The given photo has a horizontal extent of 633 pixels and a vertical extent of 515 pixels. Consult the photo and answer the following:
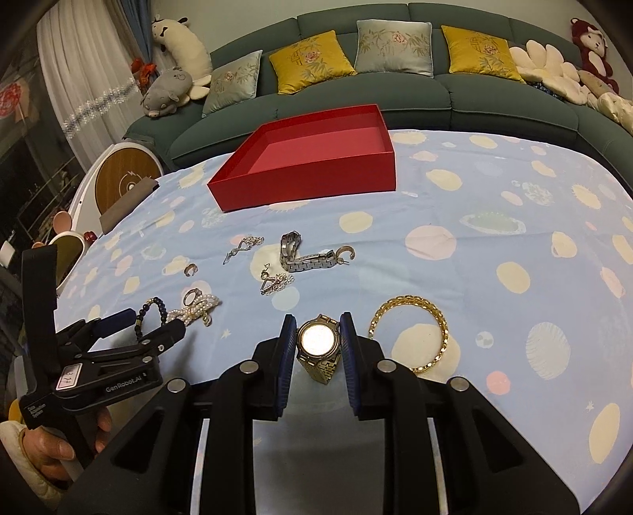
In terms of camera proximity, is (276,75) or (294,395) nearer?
(294,395)

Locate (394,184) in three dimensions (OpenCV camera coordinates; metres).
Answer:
(0.089, -0.083, 0.261)

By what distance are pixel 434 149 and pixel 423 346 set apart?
0.303 m

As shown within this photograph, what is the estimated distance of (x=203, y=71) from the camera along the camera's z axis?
1.280 meters

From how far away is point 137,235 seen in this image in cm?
37.8

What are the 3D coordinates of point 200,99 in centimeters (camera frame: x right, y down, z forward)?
(-77.1, -104.4, 123.6)

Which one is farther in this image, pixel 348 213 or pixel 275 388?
pixel 348 213

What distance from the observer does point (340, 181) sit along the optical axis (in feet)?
0.884

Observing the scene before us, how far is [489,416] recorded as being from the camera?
4.6cm

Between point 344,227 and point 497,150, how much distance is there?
30.5cm

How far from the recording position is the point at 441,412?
61 mm

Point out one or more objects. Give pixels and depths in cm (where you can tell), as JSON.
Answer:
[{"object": "round-faced gold watch", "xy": [319, 339], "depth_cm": 12.2}, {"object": "pale blue planet-print tablecloth", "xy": [475, 246], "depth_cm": 18.8}, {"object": "gold chain-link bracelet", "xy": [412, 337]}]

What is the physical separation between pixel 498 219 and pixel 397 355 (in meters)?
0.179

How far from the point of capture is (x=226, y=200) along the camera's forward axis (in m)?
0.311

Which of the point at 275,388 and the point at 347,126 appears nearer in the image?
the point at 275,388

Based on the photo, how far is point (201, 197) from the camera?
39.3 centimetres

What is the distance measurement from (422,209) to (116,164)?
1.340m

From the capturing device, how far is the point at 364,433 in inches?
4.63
